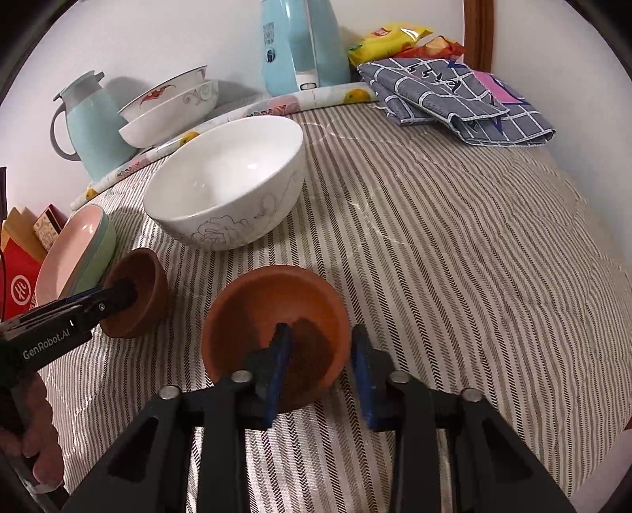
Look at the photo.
- sensor-to-point (393, 294) distance: 14.0 cm
- farther of point (260, 287) and the dark brown bowl located at (136, 294): the dark brown bowl located at (136, 294)
- depth reading for point (435, 77): 23.5 cm
